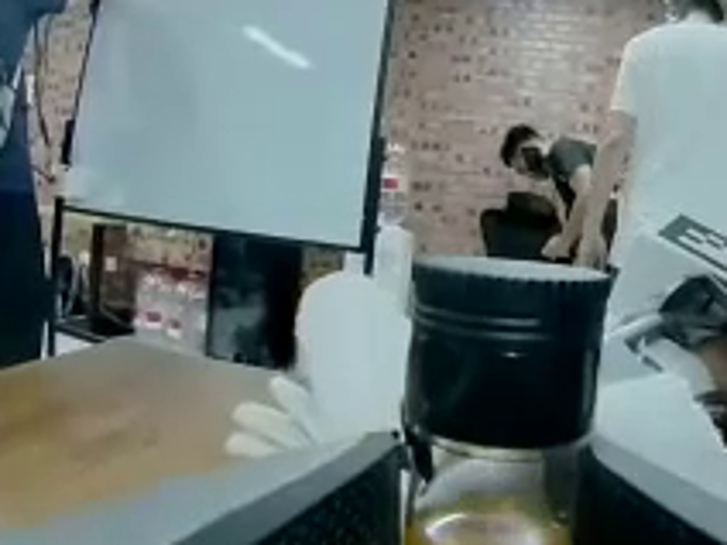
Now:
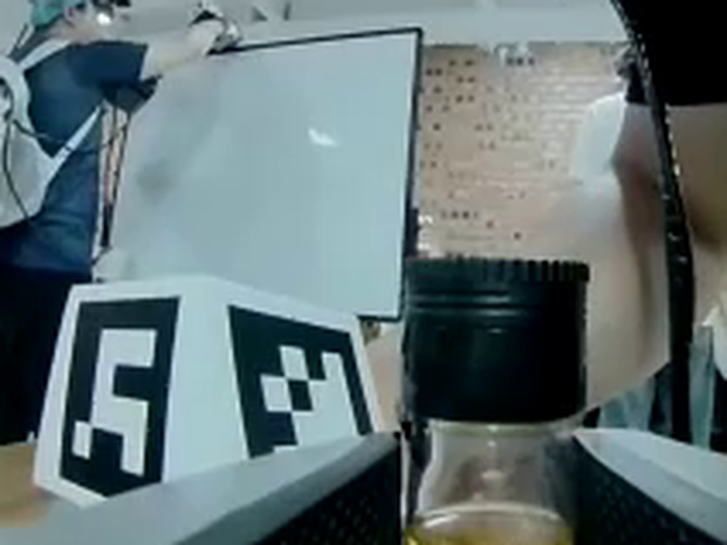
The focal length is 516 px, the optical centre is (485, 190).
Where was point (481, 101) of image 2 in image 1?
[460, 32]
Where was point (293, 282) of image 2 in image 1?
[251, 204]
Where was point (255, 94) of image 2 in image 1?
[219, 12]
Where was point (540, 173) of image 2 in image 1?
[514, 109]
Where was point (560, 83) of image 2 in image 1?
[541, 20]
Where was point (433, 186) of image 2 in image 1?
[405, 116]
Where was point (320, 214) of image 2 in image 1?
[289, 138]
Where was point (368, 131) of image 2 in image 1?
[343, 56]
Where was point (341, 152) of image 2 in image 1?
[309, 76]
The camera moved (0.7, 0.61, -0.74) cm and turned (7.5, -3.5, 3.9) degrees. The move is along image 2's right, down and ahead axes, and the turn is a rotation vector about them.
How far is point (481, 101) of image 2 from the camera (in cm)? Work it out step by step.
Same point in image 1: (460, 32)
Lens distortion: small
Corrected for the turn = (460, 32) rotated by (-7.5, 3.5, -3.9) degrees = (484, 105)
Shift in y = 105 - 101 = 4 px, too small to triangulate
Depth ~ 325.3 cm
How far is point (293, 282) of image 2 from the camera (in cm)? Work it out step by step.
Same point in image 1: (251, 204)
Lens distortion: too large to triangulate
Depth ~ 143.5 cm
